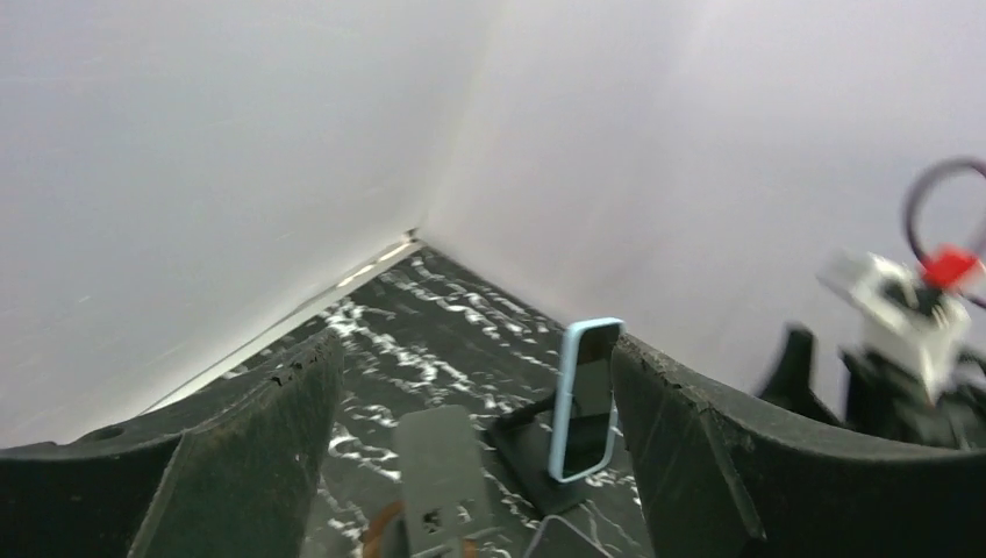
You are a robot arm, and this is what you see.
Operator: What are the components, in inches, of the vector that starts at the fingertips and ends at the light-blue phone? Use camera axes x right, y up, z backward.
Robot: (3.7, -4.3, -12.3)
